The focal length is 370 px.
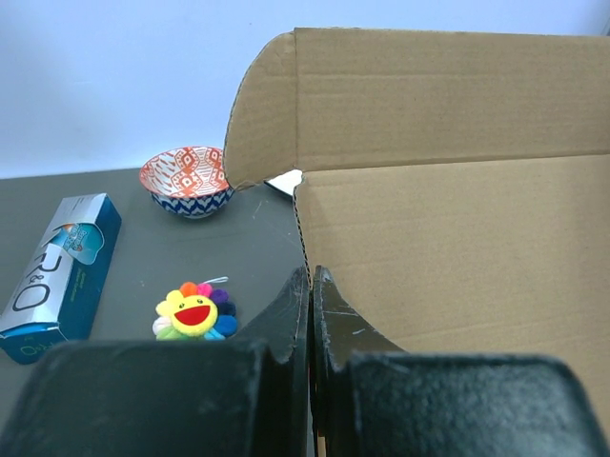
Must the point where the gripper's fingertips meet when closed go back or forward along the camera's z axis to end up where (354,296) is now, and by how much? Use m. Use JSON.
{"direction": "forward", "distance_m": 0.024}

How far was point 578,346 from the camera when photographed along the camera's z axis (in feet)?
0.66

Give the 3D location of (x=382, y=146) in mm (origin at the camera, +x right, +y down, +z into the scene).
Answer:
(34, -39, 174)

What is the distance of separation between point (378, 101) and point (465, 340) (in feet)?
0.40

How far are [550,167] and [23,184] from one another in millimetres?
595

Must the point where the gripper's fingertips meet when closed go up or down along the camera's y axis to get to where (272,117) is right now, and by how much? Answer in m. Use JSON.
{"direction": "up", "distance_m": 0.063}

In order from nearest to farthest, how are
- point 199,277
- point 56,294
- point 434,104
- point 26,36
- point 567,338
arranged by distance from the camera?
point 434,104 < point 567,338 < point 56,294 < point 199,277 < point 26,36

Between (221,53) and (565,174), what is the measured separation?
18.01 inches

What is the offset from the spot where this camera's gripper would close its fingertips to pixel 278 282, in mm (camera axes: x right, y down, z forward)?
(-33, 36, 237)

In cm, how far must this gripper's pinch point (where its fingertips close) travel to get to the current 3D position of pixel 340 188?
4.7

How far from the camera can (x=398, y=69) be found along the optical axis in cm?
15.8

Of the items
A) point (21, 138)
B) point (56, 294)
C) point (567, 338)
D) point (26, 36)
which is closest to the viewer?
point (567, 338)

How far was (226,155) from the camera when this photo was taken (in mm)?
134

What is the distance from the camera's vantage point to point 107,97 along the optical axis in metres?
0.51

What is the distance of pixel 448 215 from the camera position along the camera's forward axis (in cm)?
18.7

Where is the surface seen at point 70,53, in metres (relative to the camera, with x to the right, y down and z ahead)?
(-0.301, -0.220, 0.461)

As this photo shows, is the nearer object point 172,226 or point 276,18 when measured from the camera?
point 172,226

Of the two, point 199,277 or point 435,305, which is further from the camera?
point 199,277

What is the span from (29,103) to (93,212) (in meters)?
0.22

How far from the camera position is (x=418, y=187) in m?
0.18

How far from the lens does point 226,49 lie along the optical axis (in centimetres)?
51.1

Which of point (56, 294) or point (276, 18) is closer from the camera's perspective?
point (56, 294)

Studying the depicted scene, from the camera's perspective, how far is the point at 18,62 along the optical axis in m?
0.45

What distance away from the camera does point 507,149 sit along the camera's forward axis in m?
0.19

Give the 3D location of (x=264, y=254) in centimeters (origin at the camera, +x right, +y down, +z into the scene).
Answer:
(-5.1, 2.8, 41.7)

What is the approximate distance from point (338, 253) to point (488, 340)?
91mm

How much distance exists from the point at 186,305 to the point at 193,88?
0.34 metres
